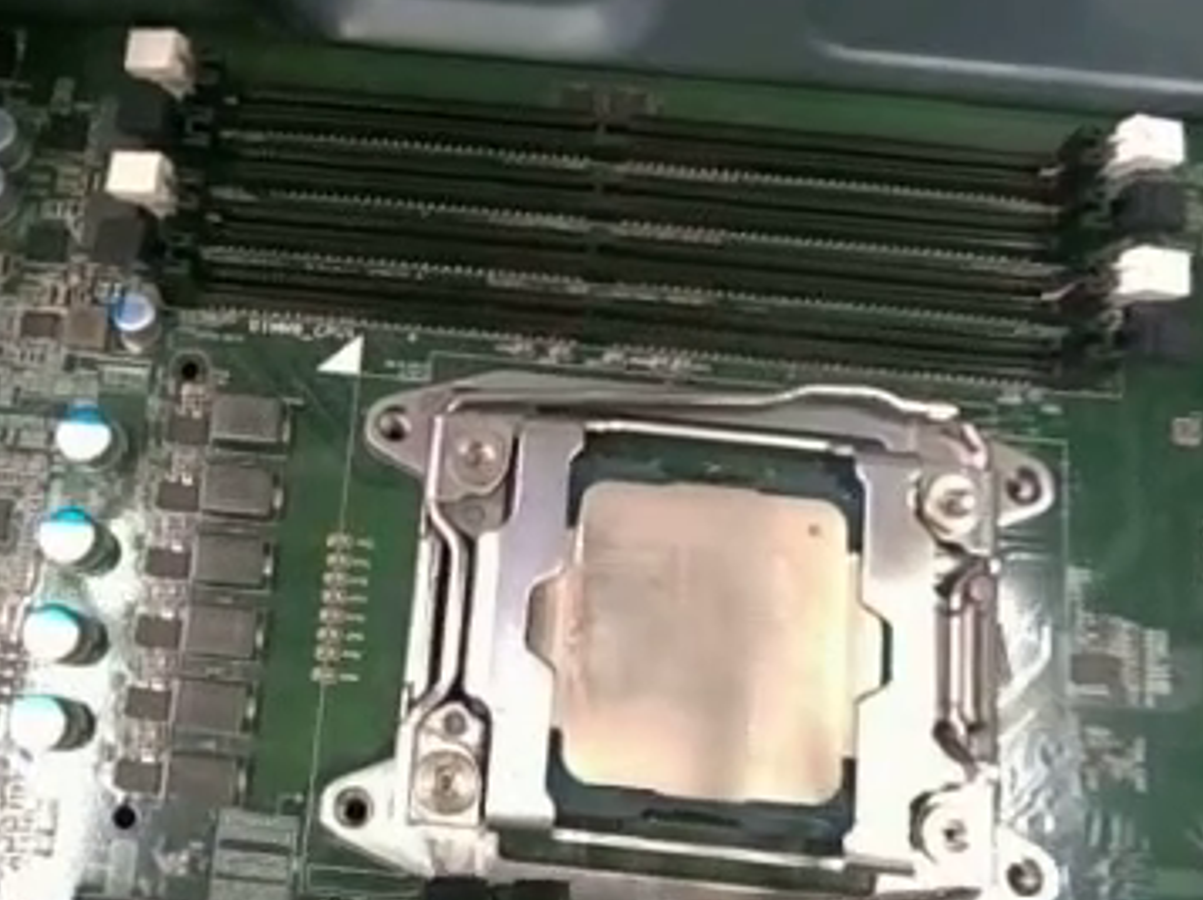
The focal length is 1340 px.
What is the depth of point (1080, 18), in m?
0.194
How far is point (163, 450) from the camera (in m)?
0.201
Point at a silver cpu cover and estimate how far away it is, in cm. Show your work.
Position in the image: (716, 645)
Endpoints: (412, 635), (998, 660)
Apparent size = √((998 − 412)² + (660 − 635)²) = 587 px
Physical size ≈ 8.3 cm
Depth = focal length × physical size / apparent size = 1340 × 8.3 / 587 = 18.9 cm
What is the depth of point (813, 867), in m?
0.182
